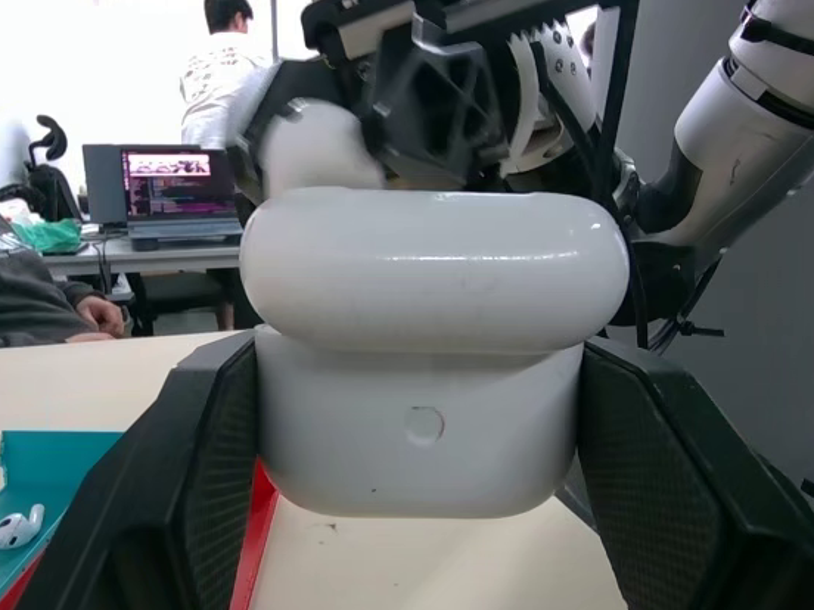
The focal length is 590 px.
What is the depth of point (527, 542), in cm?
34.2
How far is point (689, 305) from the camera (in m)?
0.369
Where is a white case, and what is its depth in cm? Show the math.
Position in the image: (421, 423)
Edges: (256, 349), (579, 355)
Span in pixels = sqrt((579 - 256)^2 + (355 - 349)^2) = 323 px
Real span ≈ 4.9 cm
Depth = focal length * real span / span in pixels = 590 * 4.9 / 323 = 9.0 cm
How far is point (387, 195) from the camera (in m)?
0.084
